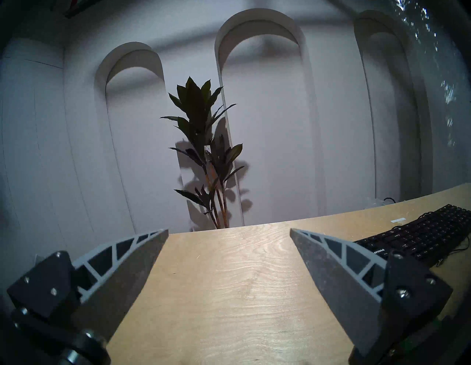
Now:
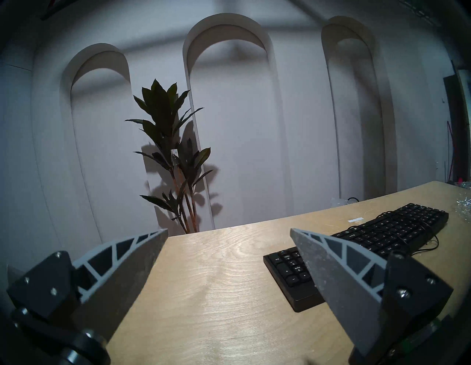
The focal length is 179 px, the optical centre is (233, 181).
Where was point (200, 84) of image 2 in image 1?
[232, 80]
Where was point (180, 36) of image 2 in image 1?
[211, 33]
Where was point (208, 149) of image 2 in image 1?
[240, 146]
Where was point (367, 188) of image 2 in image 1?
[403, 188]
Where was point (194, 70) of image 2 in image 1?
[226, 66]
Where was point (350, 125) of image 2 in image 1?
[386, 121]
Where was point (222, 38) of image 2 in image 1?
[254, 33]
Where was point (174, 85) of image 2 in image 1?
[208, 82]
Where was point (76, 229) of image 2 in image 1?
[112, 220]
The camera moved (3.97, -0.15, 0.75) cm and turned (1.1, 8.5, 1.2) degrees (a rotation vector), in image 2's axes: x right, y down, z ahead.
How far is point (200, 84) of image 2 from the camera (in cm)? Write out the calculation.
Same point in image 1: (232, 80)
Lens distortion: small
Corrected for the turn = (232, 80) rotated by (-1.1, -8.5, -1.2) degrees = (203, 84)
Shift in x = 203 - 200 = 3 px, too small to triangulate
Depth by eye ≈ 170.1 cm
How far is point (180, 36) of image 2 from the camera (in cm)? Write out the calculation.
Same point in image 1: (211, 33)
Lens distortion: too large to triangulate
Depth by eye ≈ 142.6 cm
